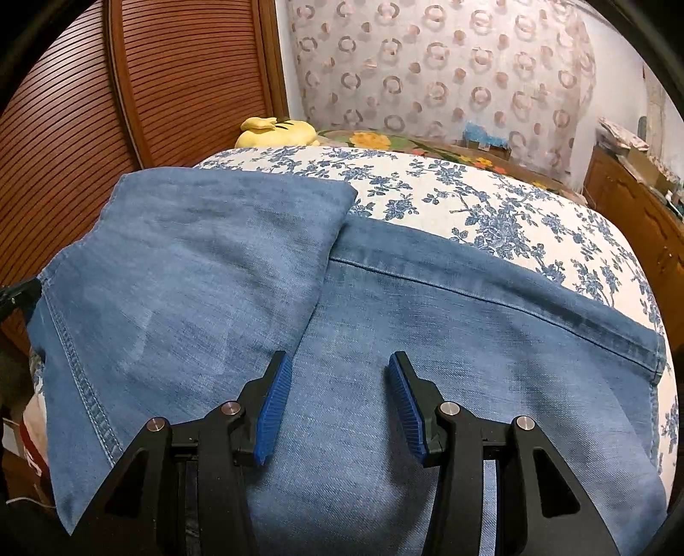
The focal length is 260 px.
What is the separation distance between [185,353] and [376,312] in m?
0.107

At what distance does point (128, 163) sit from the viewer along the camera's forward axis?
1.793 feet

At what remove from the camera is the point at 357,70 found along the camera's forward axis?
4.722 feet

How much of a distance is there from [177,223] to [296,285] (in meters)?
0.115

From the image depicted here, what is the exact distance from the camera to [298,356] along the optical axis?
13.7cm

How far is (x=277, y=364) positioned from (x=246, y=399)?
0.025 metres

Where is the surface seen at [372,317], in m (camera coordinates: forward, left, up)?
(0.151, -0.019, -0.014)

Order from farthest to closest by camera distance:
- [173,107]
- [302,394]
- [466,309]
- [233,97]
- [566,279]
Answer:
[233,97], [173,107], [566,279], [466,309], [302,394]

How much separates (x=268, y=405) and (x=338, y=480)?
0.046m

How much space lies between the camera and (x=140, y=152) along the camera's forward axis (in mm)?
553

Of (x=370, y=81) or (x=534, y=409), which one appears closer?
(x=534, y=409)

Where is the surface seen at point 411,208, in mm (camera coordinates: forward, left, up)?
(249, -71, 82)

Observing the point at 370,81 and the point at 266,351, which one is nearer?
the point at 266,351

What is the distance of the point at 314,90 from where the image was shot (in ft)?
5.467

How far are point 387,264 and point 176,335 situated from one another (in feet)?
0.437

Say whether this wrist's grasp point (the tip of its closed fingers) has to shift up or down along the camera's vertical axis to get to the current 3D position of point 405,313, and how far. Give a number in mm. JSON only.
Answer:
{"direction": "up", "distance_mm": 25}

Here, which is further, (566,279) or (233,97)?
(233,97)

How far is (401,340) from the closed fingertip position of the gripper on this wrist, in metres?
0.035

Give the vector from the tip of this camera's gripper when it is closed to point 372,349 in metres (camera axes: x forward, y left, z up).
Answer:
(0.008, -0.017, 0.008)

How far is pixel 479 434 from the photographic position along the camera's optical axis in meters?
0.063

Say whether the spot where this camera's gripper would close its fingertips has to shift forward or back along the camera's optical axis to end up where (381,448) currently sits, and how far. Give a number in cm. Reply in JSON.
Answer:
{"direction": "back", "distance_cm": 2.9}

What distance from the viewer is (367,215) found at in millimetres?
245

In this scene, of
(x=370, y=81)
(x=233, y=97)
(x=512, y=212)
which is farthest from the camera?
(x=370, y=81)

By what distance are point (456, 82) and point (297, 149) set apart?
5.460ft

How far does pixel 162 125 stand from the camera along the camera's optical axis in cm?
59.1

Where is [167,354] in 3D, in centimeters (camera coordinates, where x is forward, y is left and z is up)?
(12.1, 9.1, -3.2)

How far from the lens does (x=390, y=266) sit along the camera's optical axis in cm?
17.1
